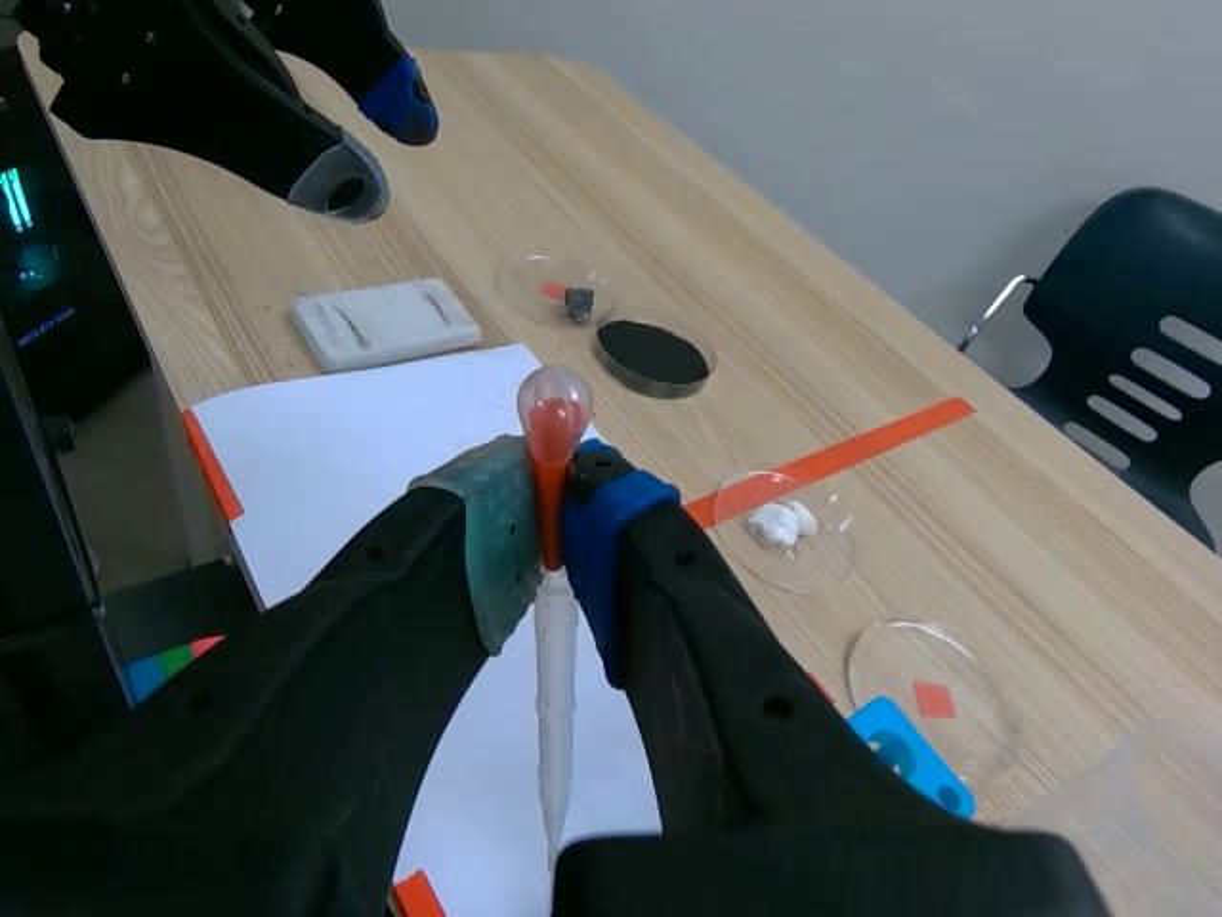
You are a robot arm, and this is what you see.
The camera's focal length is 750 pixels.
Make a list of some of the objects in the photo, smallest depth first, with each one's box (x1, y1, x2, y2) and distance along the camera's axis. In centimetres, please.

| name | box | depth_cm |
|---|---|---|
| blue plastic part | [848, 697, 976, 820] | 28.4 |
| blue plastic part | [359, 55, 439, 145] | 30.4 |
| white paper sheet | [193, 346, 659, 917] | 38.5 |
| clear petri dish | [846, 619, 1020, 787] | 39.1 |
| white cotton ball | [747, 502, 798, 548] | 43.5 |
| clear petri dish | [712, 472, 855, 594] | 43.9 |
| small dark grey cube | [563, 287, 594, 325] | 53.1 |
| clear petri dish | [592, 308, 716, 399] | 53.8 |
| clear petri dish | [496, 252, 613, 329] | 56.2 |
| black plastic chair | [959, 189, 1222, 548] | 106.0 |

